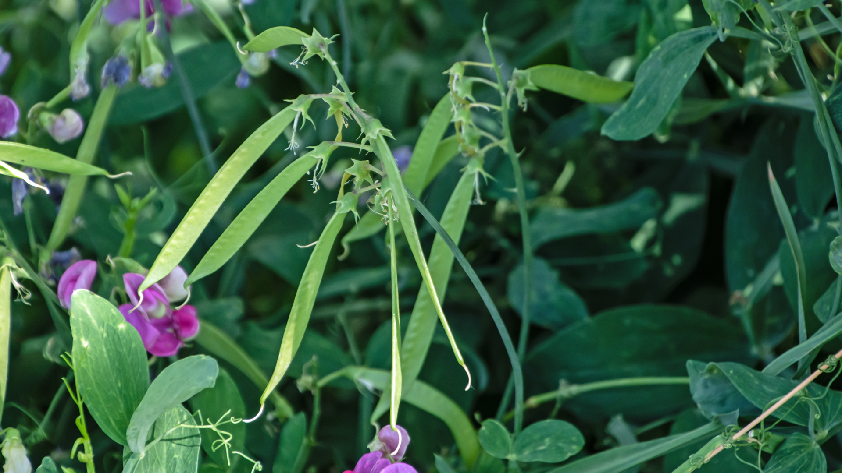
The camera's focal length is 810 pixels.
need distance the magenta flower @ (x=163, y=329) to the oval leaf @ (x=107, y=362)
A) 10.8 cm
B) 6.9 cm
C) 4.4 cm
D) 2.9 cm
D) 2.9 cm
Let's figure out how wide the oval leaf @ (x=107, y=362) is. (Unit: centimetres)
2.0 cm
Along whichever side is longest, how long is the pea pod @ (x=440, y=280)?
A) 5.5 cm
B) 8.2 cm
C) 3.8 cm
B) 8.2 cm
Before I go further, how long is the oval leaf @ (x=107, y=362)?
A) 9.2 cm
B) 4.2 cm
B) 4.2 cm
